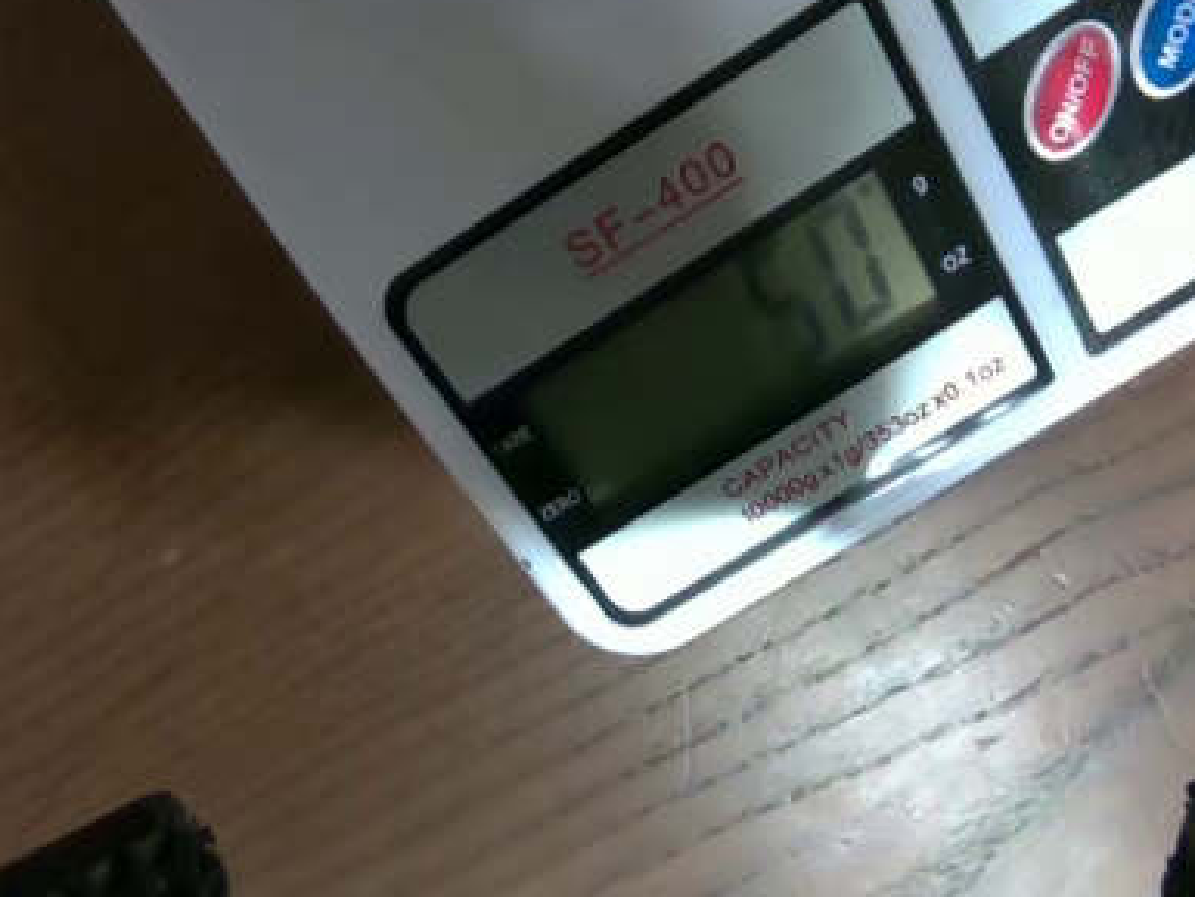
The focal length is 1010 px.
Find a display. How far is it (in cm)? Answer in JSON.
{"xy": [765, 330], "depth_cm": 12.8}
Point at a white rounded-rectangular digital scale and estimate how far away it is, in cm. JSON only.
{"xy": [743, 218], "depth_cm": 12.3}
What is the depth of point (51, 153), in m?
0.135
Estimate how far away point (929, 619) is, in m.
0.161
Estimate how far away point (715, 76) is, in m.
0.116
